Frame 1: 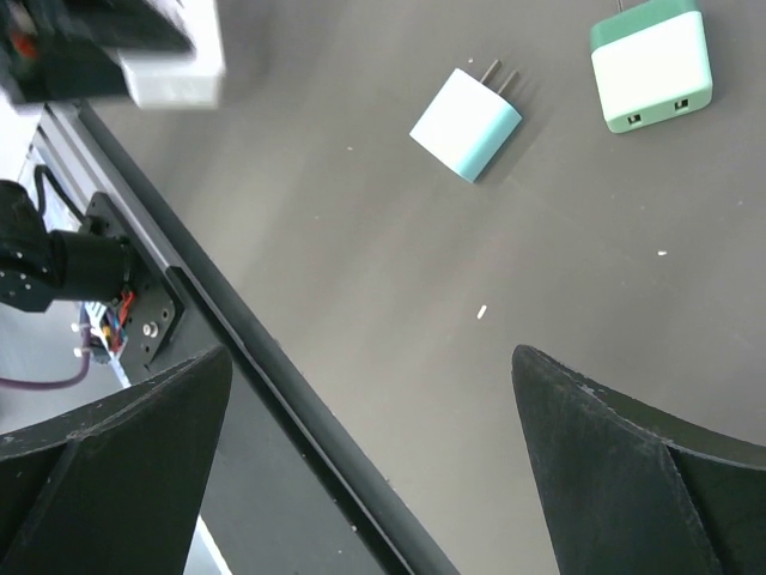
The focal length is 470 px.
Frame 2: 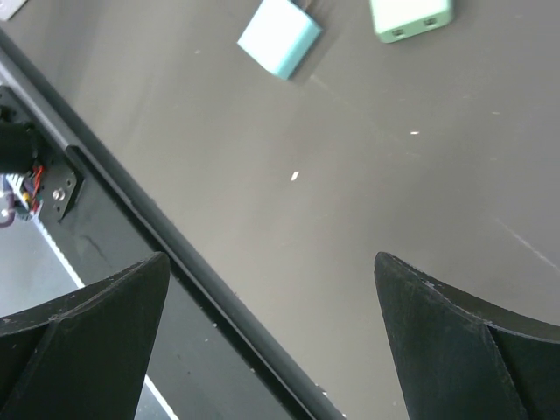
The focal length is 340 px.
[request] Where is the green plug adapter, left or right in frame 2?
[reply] right
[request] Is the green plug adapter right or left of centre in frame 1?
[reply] right
